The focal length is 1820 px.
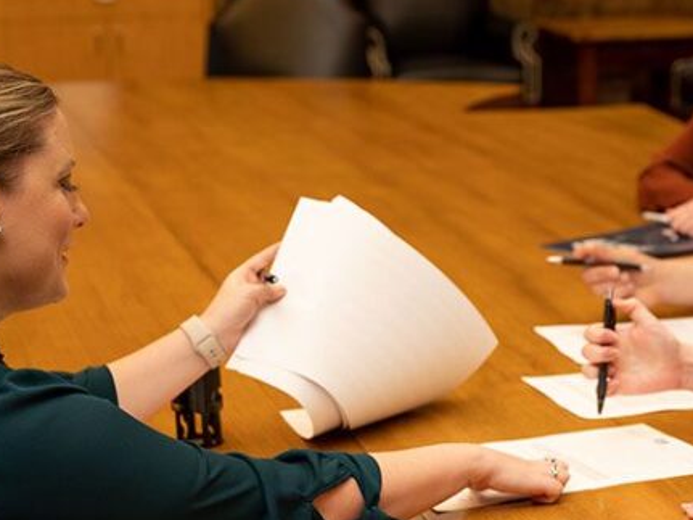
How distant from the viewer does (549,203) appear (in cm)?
309

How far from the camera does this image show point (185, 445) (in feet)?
4.98

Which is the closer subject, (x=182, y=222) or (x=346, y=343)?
(x=346, y=343)

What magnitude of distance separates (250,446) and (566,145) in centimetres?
178

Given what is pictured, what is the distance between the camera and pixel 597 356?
200 centimetres

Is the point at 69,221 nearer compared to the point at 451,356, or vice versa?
the point at 69,221

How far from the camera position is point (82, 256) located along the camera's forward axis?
2858 millimetres

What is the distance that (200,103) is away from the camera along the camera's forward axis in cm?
438

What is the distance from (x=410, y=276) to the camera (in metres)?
1.90

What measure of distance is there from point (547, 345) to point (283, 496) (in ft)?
2.56

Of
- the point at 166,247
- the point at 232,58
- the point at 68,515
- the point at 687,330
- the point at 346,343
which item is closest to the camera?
the point at 68,515

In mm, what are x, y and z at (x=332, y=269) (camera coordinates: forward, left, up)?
(1887, 15, -10)

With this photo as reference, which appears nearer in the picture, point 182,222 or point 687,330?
point 687,330

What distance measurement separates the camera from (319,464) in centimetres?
162

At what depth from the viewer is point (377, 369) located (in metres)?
1.90

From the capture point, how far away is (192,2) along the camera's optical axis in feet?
22.0

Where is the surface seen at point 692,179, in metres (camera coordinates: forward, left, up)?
(3.10, -0.59, 0.14)

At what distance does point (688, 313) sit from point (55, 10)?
14.6ft

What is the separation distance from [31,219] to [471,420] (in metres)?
0.59

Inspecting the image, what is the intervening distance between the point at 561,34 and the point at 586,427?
15.7ft

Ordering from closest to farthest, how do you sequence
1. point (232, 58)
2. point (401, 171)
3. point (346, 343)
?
point (346, 343) < point (401, 171) < point (232, 58)

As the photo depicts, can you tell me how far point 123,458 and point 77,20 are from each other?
523 centimetres

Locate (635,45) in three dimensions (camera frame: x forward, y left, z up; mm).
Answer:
(6458, -1033, 765)
